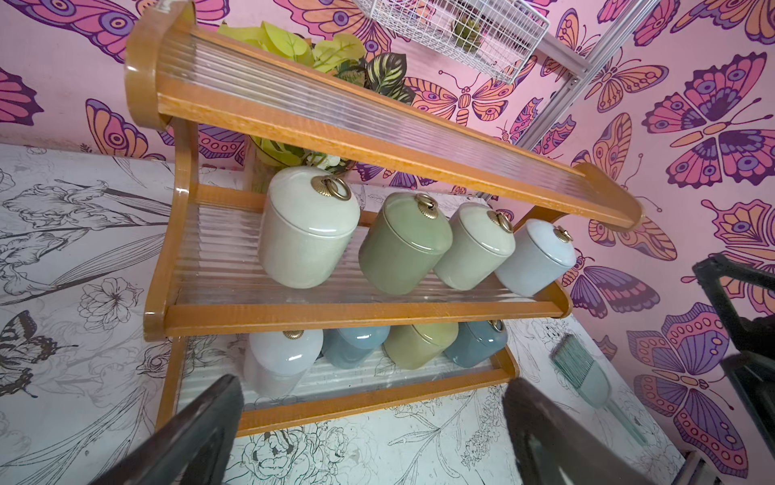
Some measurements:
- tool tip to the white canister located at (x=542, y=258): 0.313 metres.
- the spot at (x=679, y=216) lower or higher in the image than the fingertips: Higher.
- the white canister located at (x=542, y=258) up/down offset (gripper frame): Down by 0.082 metres.
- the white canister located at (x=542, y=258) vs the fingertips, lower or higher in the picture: Higher.
